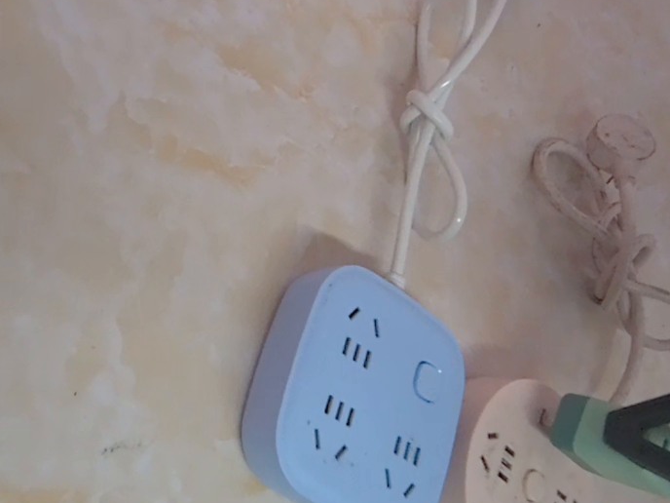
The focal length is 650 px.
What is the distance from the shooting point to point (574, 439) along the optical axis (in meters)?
0.338

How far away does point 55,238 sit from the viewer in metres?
0.238

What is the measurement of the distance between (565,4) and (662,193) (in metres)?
0.154

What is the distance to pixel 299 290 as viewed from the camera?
0.959ft

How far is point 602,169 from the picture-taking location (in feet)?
1.503

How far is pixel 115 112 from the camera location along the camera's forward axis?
0.261 m

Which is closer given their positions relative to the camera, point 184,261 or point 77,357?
point 77,357

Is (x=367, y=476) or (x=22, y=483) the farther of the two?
(x=367, y=476)

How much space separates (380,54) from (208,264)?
0.516 feet

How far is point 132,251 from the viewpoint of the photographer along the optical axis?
0.258m

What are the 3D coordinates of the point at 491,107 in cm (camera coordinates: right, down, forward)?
(8.9, -8.1, 42.5)

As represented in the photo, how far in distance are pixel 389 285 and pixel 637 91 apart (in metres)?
0.329

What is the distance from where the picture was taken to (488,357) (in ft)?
1.289

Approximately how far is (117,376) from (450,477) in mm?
170

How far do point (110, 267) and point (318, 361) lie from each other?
0.093 m

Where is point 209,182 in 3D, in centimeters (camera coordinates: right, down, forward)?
(-5.8, -2.8, 28.7)

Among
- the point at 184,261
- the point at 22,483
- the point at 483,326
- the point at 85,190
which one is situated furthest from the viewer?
the point at 483,326

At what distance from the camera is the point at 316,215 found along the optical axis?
0.325 m

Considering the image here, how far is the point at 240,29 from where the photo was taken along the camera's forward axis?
309 mm

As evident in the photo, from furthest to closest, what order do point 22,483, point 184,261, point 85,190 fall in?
1. point 184,261
2. point 85,190
3. point 22,483

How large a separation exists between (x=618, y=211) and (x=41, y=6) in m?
0.353

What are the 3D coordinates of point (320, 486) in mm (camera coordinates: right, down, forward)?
(-8, 90, 269)
